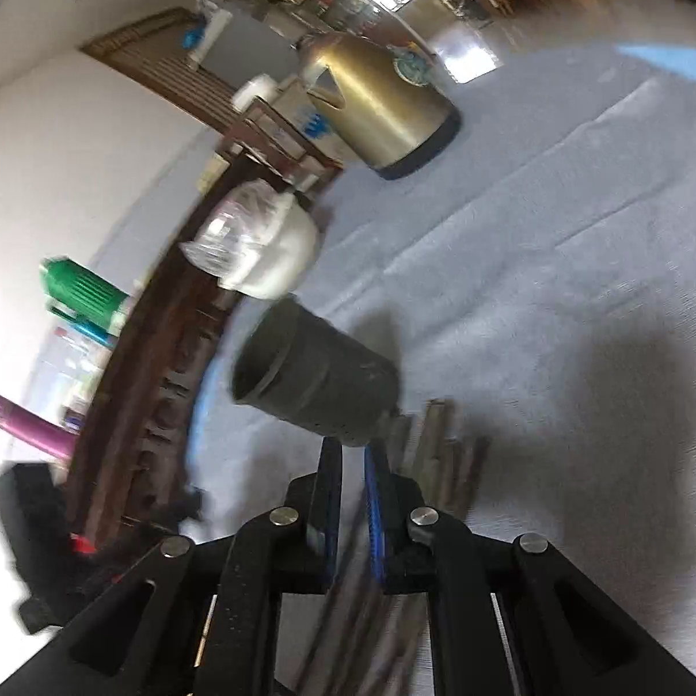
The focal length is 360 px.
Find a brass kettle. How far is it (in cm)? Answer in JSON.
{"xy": [395, 122], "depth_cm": 36.7}
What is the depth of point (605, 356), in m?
0.153
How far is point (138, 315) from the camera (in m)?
0.575
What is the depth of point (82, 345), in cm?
95.7
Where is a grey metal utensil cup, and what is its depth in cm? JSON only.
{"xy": [300, 369], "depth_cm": 21.0}
